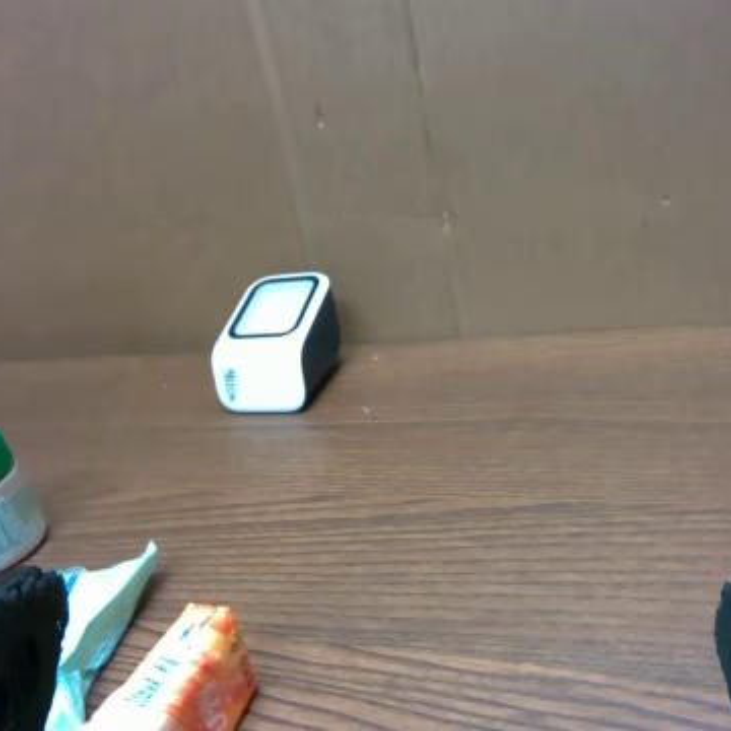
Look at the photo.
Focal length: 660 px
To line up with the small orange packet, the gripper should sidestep left.
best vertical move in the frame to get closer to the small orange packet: down
